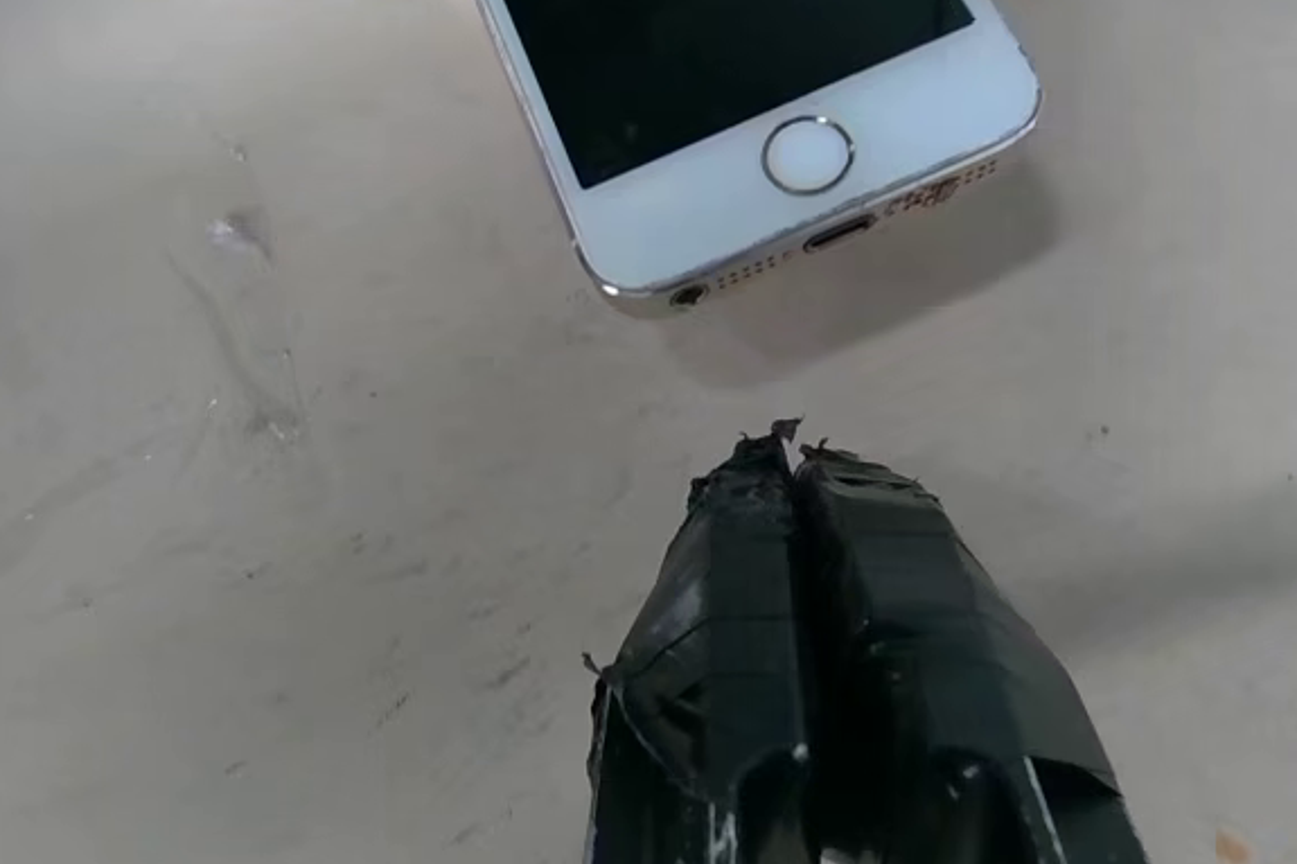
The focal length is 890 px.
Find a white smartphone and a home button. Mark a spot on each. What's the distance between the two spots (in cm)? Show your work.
White smartphone: pixel (763, 66), depth ≈ 10.9 cm
Home button: pixel (808, 152), depth ≈ 10.6 cm
Difference across the image ≈ 1.3 cm
Depth difference = 10.9 − 10.6 = 0.3 cm
Distance = √(difference across the image² + depth difference²) = √(1.3² + 0.3²) = 1.3 cm
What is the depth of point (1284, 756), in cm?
10.3
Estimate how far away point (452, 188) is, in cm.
12.9
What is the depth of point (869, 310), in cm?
11.9
